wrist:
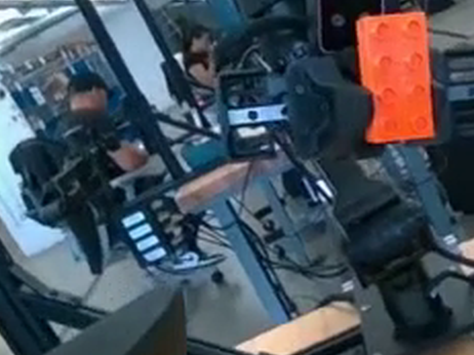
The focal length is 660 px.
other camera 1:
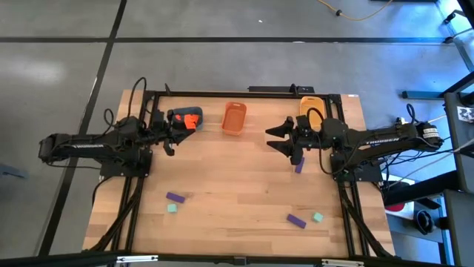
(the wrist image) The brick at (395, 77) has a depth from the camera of 36.6 cm.
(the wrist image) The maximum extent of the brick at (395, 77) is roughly 7.0 cm.
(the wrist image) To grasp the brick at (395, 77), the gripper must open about 4.0 cm.
